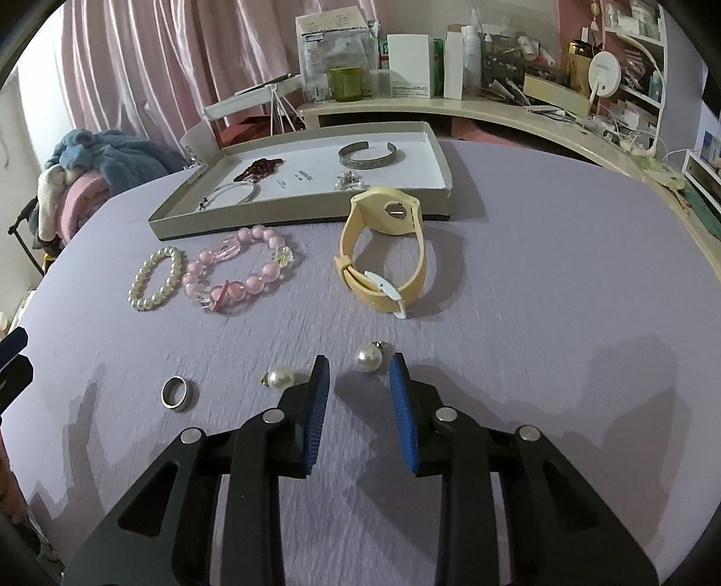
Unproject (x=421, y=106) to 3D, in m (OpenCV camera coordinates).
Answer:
(0.139, -0.425, 0.521)

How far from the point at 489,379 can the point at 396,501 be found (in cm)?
7.2

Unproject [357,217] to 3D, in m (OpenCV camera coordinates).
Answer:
(-0.002, -0.050, 0.178)

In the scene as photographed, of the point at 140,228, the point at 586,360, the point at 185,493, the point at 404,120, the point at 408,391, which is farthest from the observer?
the point at 404,120

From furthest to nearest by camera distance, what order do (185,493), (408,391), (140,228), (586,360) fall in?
1. (140,228)
2. (586,360)
3. (408,391)
4. (185,493)

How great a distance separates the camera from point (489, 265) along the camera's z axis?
0.551 ft

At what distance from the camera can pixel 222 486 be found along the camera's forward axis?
96 mm

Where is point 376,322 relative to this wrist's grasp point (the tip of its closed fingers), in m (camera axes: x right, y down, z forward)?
(0.008, -0.020, 0.020)

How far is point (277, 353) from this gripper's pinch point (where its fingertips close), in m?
0.048

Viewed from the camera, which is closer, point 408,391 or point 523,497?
point 523,497

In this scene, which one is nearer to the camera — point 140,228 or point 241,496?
point 241,496

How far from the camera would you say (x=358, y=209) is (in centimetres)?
17.8

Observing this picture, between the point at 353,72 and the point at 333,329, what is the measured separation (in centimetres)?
67.0

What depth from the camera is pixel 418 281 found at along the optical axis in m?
0.143

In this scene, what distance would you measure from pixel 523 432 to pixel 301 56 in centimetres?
81.6

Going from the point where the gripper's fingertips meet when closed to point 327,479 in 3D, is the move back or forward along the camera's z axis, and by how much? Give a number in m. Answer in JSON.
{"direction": "back", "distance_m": 0.029}

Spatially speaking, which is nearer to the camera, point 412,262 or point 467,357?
point 467,357

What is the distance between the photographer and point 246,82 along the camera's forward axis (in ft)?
2.520

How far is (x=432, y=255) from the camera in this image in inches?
7.02

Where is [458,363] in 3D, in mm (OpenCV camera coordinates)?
(48, 35, 129)

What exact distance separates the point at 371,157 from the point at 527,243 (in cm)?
19.8

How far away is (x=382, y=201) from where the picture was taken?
169mm

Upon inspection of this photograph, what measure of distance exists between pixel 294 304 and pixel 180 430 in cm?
10.4

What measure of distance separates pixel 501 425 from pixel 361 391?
0.226ft

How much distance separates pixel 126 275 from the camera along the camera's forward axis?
216mm

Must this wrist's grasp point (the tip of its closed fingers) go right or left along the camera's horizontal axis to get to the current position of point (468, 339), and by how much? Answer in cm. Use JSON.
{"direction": "right", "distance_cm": 5.6}

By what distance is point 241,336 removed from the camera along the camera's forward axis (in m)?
0.153
